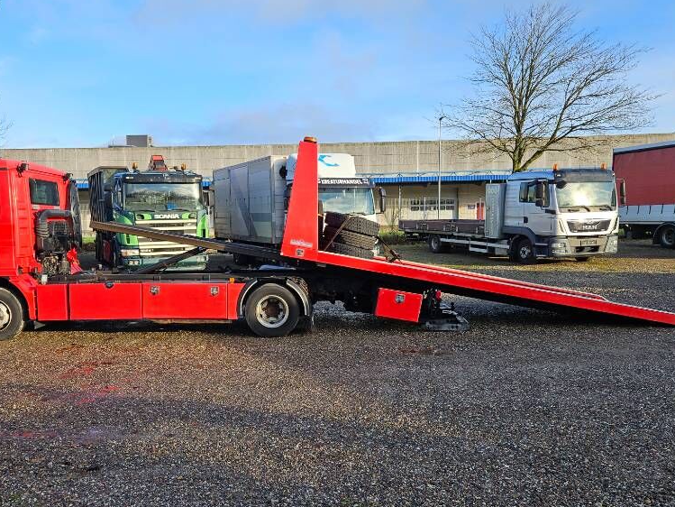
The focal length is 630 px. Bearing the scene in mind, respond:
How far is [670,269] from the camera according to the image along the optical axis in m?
16.3

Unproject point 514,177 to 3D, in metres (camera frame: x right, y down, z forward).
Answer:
(5.15, -2.22, 18.63)

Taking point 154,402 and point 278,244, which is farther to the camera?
point 278,244

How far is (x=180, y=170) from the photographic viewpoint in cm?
1725

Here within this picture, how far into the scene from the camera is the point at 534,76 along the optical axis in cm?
2761

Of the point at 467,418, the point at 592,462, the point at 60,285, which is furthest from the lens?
the point at 60,285

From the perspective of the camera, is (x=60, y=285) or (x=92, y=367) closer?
(x=92, y=367)

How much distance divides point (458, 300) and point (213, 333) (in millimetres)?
4907

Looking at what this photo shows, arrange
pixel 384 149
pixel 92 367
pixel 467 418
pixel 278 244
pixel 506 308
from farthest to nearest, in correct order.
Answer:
1. pixel 384 149
2. pixel 278 244
3. pixel 506 308
4. pixel 92 367
5. pixel 467 418

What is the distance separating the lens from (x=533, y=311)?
10.4 metres

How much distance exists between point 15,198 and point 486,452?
22.0 ft

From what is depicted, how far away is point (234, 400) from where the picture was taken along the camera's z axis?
5633 mm

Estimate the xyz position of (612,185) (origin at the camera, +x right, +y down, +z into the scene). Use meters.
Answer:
(7.32, -1.81, 17.10)

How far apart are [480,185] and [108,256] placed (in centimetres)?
2671

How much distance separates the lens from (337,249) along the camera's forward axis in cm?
880

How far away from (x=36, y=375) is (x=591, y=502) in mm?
5435

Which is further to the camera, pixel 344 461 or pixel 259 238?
pixel 259 238

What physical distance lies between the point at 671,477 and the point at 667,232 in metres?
20.5

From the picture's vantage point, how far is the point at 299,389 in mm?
5997

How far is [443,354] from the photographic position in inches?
295

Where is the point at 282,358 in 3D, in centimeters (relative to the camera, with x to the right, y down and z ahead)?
(-65, 123, 730)

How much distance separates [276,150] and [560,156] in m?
17.5

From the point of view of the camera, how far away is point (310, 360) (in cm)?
721
